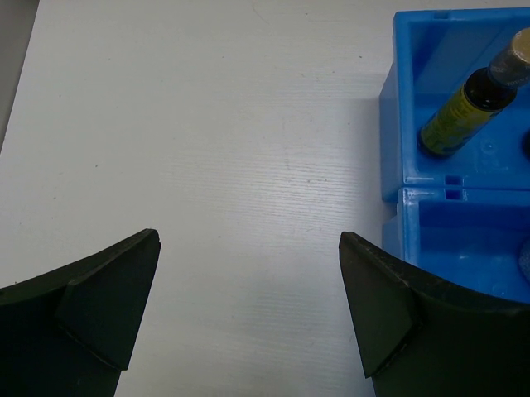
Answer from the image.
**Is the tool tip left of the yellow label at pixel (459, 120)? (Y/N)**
Y

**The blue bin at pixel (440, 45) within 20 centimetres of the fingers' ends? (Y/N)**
N

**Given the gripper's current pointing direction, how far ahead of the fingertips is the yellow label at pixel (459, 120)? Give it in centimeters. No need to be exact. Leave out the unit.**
15

